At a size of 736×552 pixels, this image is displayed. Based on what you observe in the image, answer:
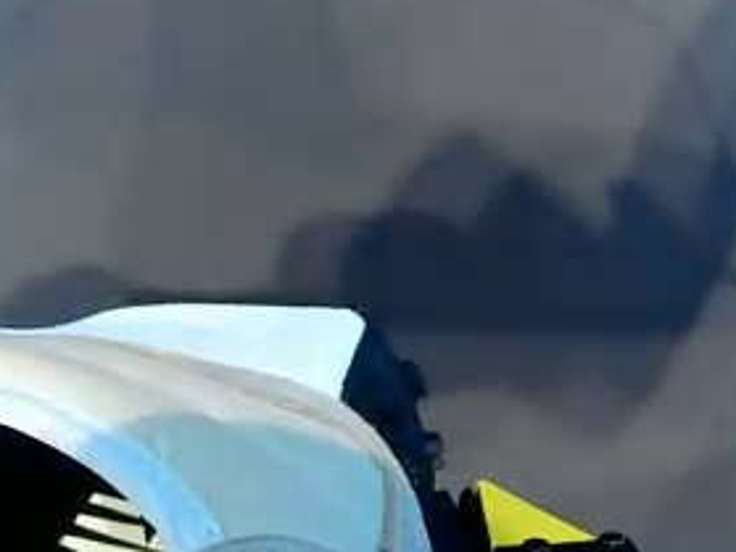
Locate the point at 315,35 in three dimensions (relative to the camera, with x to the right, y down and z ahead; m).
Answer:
(-0.033, -0.138, 0.301)

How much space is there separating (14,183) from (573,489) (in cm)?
39.5

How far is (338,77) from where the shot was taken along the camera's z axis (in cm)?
30.0

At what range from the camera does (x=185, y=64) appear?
304 millimetres

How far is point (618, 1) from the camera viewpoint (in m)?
0.29

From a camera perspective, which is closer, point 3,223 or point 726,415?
point 726,415

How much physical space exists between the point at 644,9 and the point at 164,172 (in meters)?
0.31

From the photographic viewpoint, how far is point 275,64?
0.30 metres

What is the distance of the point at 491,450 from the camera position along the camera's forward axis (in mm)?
292

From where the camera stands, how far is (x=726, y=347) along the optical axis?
0.29 metres

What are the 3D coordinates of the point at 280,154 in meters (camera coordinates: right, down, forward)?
(-0.049, -0.066, 0.300)

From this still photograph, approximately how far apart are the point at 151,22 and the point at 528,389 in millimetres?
315

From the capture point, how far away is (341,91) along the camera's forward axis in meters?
0.30

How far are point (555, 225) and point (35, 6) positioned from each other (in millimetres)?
379

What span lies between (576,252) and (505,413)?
97 millimetres

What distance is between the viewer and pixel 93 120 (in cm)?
30.7

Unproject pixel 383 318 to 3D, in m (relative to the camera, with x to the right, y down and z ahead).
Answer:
(0.008, 0.022, 0.296)

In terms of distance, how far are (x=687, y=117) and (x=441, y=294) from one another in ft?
0.61

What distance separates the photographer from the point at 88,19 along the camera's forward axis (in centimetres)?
30.8
